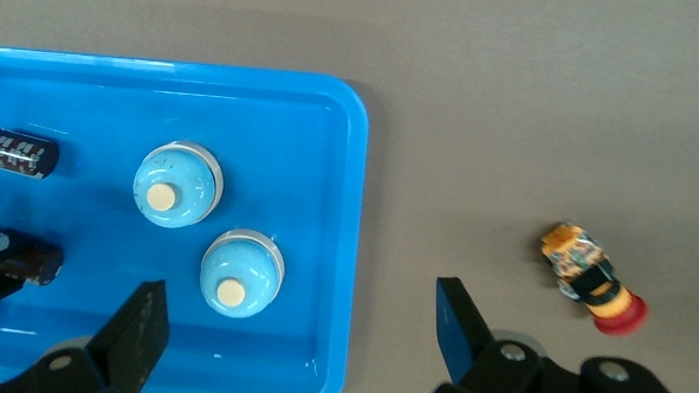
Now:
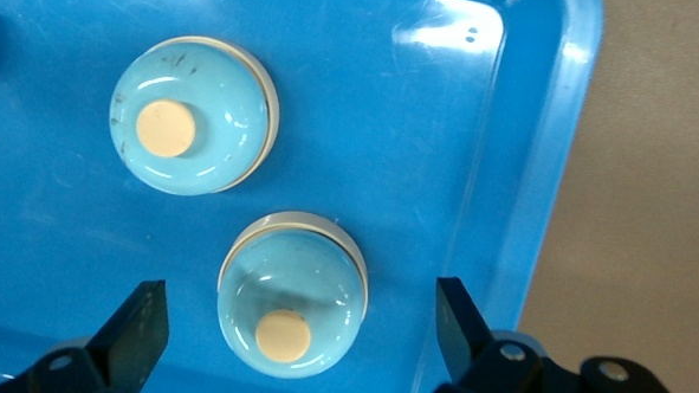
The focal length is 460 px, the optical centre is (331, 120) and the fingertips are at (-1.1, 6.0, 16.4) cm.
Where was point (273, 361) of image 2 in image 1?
[227, 306]
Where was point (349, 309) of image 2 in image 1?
[268, 278]
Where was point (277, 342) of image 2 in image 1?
[228, 296]
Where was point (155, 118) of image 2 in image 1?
[155, 193]
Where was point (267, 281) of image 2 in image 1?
[222, 267]
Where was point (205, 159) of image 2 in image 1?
[183, 207]
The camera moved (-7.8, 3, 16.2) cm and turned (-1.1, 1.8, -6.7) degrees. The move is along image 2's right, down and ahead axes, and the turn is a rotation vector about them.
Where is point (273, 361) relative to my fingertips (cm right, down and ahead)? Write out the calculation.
Match in image 1: (227, 306)
Lens distortion: small
With the camera's turn undone = (227, 306) rotated by (1.1, -1.8, 6.7) degrees = (192, 283)
Parallax in x = 192 − 273 = -81 px
Pixels from centre = 192 − 331 = -139 px
Depth = (focal length × move right − pixels from centre × move ahead) / parallax = (460 × (-7.8) − (-139) × 16.2) / (-81) = (-3588 − (-2251.8)) / (-81) = -1336.2 / (-81) = 16.5 cm
Right of the camera ≈ -2.1 cm
Down from the camera ≈ 8.8 cm
Offset = (right, down, depth) − fingertips = (-2.1, 8.8, 16.5) − (-1.1, 6.0, 16.4) = (-1.0, 2.8, 0.1) cm
Between the fingers? no
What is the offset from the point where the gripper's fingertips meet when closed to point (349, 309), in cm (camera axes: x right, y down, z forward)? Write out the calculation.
Match in image 1: (268, 278)
Lens distortion: small
With the camera's turn undone = (268, 278) rotated by (1.1, -1.8, 6.7) degrees = (236, 260)
Parallax in x = 236 − 349 = -113 px
Pixels from centre = 236 − 331 = -95 px
Depth = (focal length × move right − pixels from centre × move ahead) / parallax = (460 × (-7.8) − (-95) × 16.2) / (-113) = (-3588 − (-1539)) / (-113) = -2049 / (-113) = 18.1 cm
Right of the camera = (x − centre x) × depth / focal length = (349 − 331) × 18.1 / 460 = 0.7 cm
Down from the camera = (y − centre y) × depth / focal length = (309 − 120) × 18.1 / 460 = 7.4 cm
Offset = (right, down, depth) − fingertips = (0.7, 7.4, 18.1) − (-1.1, 6.0, 16.4) = (1.8, 1.4, 1.7) cm
Between the fingers? no
